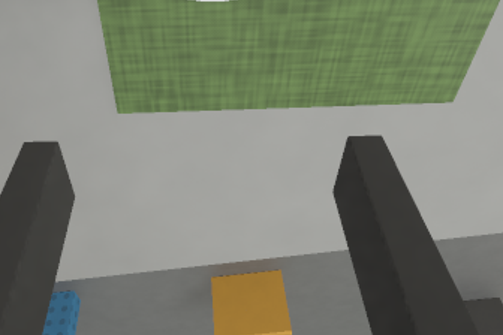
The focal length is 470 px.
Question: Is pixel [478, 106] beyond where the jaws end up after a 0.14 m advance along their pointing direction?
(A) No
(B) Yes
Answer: B

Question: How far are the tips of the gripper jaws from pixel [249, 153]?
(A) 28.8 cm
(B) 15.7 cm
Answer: A

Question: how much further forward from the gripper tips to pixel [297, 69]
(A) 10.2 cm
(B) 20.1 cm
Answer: B

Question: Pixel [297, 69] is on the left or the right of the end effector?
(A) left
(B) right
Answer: B

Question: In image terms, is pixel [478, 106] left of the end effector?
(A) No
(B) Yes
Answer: A

